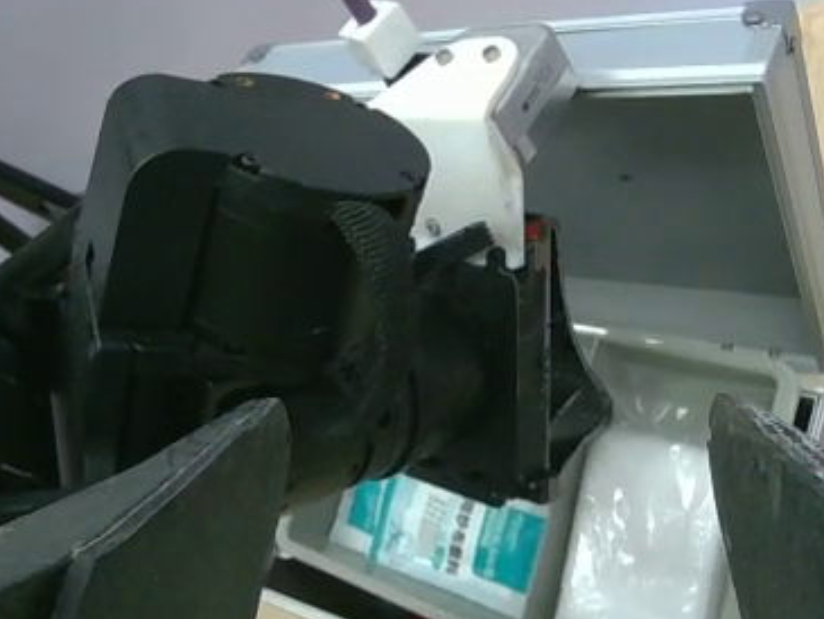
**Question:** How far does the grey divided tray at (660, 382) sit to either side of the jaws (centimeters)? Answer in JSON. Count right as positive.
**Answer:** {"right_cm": 7.5}

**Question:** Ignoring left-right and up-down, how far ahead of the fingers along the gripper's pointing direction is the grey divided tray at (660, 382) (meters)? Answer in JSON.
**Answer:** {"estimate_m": 0.157}

